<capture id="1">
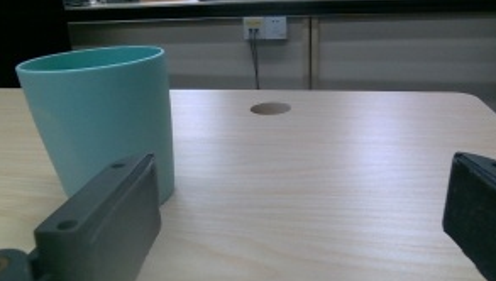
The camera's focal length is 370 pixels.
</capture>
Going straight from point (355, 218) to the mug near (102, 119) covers 16.3 centimeters.
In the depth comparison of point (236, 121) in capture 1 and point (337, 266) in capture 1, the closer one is point (337, 266) in capture 1.
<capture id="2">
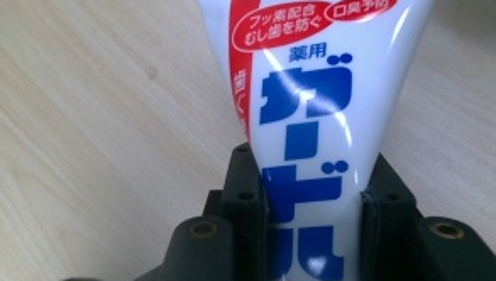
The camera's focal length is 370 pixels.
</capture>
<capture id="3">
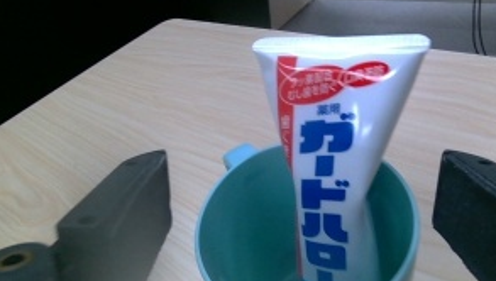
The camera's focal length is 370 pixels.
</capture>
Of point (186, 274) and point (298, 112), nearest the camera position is point (298, 112).
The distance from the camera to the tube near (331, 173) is 12.8 centimeters.
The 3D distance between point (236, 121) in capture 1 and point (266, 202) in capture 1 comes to 17.6 centimeters.
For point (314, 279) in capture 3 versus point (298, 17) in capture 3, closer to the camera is point (314, 279) in capture 3.
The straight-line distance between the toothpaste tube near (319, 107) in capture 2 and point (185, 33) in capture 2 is 11.3 centimeters.
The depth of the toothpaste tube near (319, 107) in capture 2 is 7.6 centimeters.
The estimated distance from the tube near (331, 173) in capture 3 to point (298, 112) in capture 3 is 2.4 centimeters.
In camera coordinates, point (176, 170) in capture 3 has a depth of 33.8 centimeters.
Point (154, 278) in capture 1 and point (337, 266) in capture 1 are 9.6 centimeters apart.
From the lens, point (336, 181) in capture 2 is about 7.8 centimeters away.
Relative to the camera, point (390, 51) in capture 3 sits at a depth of 11.8 centimeters.
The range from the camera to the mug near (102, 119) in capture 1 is 21.2 centimeters.
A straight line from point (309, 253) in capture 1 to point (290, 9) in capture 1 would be 104.4 centimeters long.
